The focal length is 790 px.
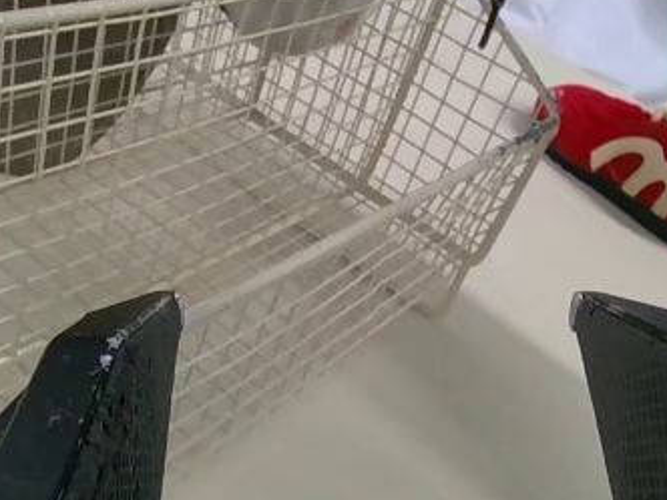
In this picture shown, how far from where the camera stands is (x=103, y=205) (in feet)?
1.23

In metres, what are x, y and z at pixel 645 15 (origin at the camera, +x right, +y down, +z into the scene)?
(0.421, -0.318, 1.084)

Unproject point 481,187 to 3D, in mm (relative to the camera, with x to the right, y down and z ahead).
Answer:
(64, -27, 346)

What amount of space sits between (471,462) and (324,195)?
167 millimetres

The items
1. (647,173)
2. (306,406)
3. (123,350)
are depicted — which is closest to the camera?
(123,350)

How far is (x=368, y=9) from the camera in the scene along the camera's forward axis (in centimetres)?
33.3

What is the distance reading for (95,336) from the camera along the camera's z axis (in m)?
0.08

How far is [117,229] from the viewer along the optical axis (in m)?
0.36

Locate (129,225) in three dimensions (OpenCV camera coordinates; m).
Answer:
(-0.095, -0.012, 0.370)

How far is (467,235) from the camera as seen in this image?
370 mm

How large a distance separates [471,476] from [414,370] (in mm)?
56

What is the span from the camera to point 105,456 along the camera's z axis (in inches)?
2.73

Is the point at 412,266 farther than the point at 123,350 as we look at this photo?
Yes

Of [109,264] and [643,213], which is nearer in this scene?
[109,264]

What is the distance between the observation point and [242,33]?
303mm

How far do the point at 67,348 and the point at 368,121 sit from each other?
34.7 cm

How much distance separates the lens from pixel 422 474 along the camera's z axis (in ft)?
1.01

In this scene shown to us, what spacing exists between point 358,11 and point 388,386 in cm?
15.7

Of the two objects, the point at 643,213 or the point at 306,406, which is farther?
the point at 643,213

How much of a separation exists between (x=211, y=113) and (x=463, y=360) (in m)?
0.20

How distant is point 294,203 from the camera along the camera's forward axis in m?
0.42

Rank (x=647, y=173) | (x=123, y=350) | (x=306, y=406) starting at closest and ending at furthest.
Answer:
1. (x=123, y=350)
2. (x=306, y=406)
3. (x=647, y=173)

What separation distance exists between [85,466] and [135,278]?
0.935ft
